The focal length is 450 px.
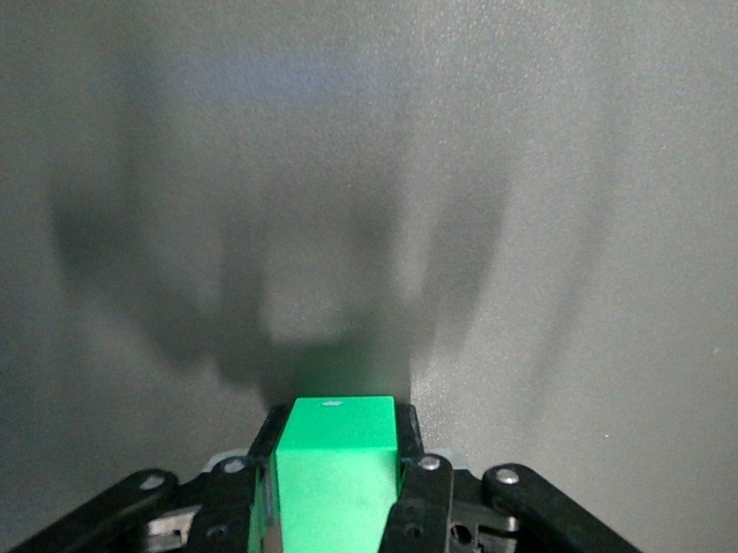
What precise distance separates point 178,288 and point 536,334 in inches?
4.74

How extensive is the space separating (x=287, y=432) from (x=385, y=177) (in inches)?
3.18

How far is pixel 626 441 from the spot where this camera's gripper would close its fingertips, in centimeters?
10.8

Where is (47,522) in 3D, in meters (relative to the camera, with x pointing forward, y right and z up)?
(0.170, -0.125, -0.093)

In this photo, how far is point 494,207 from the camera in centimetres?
13.9

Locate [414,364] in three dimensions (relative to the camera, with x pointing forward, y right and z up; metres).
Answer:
(0.156, 0.015, -0.029)

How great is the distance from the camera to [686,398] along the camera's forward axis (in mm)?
164

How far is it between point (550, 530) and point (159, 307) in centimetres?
12.6

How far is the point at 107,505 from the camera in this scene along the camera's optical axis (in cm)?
10.1

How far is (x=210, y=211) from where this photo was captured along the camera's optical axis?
13.5 centimetres

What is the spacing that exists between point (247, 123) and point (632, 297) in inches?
5.36

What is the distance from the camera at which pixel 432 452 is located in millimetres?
128

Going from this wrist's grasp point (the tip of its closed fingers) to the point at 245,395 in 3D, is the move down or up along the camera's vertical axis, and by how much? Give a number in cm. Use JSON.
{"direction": "up", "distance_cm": 2.2}

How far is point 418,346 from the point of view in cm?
15.3

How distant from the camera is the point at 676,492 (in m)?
0.179

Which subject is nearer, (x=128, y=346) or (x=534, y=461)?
(x=128, y=346)

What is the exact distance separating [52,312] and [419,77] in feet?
0.447

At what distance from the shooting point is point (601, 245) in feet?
0.473

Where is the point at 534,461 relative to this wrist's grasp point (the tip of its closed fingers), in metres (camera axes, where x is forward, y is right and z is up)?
(0.007, 0.073, -0.007)

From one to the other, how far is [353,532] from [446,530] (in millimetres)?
47

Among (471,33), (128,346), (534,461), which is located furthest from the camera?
(534,461)

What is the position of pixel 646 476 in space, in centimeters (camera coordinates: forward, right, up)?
(17.6, 10.9, -7.7)

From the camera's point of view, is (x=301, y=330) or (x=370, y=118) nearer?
(x=370, y=118)

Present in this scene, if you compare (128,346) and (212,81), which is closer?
(212,81)

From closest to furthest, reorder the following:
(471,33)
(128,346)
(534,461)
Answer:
1. (471,33)
2. (128,346)
3. (534,461)

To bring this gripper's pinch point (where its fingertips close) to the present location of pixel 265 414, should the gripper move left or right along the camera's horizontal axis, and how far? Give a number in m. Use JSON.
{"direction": "left", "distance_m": 0.028}

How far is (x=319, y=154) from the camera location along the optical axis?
0.432 feet
